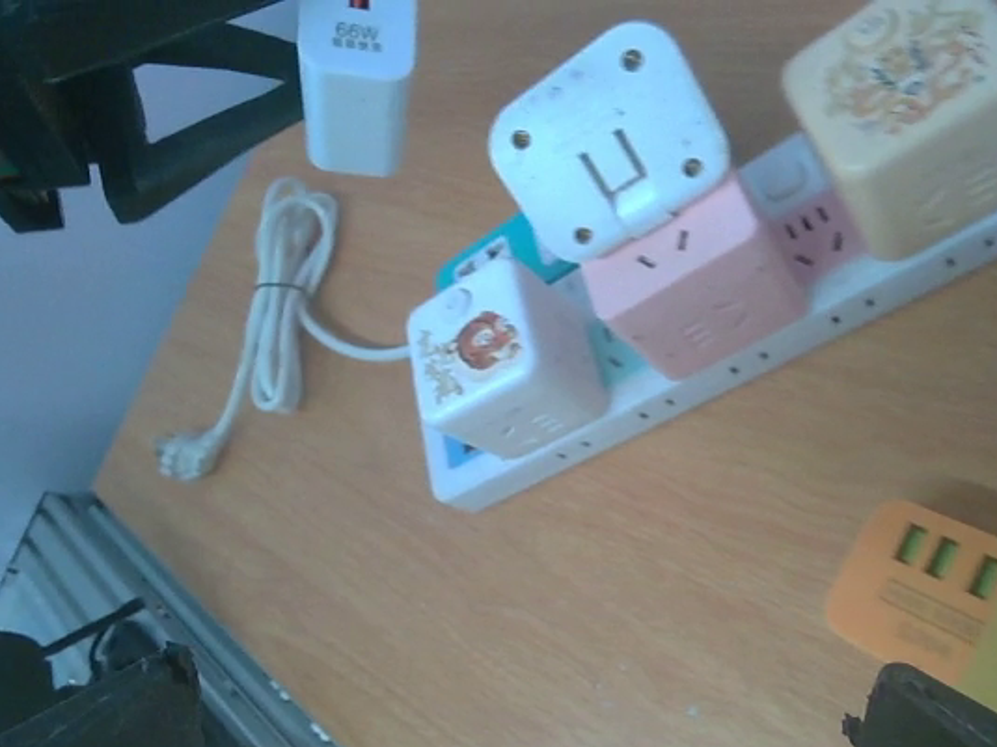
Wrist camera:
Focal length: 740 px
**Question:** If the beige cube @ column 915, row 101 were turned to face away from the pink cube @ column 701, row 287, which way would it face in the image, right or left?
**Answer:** Right.

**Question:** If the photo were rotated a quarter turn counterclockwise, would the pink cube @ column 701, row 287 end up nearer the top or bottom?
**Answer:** Top.

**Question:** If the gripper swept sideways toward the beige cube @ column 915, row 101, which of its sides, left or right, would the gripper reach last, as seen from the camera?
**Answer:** Right.

